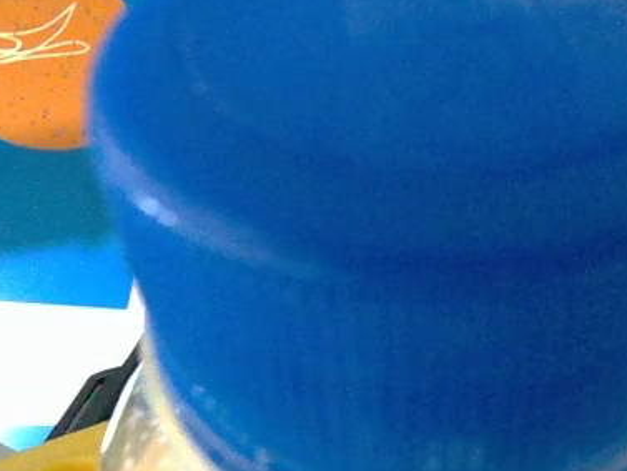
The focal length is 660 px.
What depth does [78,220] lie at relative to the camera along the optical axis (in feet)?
2.056

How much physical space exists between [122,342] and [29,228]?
143mm

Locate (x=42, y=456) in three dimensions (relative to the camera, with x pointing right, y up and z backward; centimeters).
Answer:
(-3.0, -2.4, -7.8)

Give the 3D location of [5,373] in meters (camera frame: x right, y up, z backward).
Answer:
(-0.278, -0.125, -0.642)

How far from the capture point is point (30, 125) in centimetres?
58.9

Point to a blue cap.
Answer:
[433,212]

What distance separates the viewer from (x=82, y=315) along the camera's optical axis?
2.147 feet

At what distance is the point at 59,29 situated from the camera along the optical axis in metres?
0.574

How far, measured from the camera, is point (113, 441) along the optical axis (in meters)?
0.081

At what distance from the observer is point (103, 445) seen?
0.261 ft

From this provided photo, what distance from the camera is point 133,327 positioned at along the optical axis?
2.222 ft

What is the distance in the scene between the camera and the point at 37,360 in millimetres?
650
